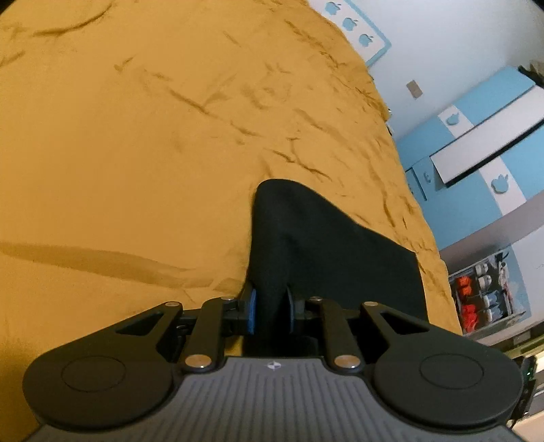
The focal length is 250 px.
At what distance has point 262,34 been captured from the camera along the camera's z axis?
1.771ft

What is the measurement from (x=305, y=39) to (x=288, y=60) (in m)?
0.61

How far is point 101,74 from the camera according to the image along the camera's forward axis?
13.8 centimetres

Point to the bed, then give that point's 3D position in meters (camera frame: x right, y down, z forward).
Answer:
[136,143], at (-0.082, -0.050, 0.134)

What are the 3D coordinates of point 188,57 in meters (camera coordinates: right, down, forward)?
(-0.096, -0.196, 0.238)

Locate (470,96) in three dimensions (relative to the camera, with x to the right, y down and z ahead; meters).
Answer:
(1.757, -1.146, 1.498)

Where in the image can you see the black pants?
(326, 252)

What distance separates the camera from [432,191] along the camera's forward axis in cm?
159.5

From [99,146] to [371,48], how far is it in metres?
2.01

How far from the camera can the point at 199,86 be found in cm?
22.2

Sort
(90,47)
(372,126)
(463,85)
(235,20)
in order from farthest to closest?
(463,85)
(372,126)
(235,20)
(90,47)

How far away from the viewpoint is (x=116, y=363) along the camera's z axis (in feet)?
0.17

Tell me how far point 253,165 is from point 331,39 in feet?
4.29

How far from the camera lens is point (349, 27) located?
1.33 m

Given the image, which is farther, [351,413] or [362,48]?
[362,48]

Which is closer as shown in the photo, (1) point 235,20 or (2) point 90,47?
(2) point 90,47

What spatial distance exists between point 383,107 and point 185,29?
1310 mm

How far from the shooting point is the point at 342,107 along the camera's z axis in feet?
1.97

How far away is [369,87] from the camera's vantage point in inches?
47.08
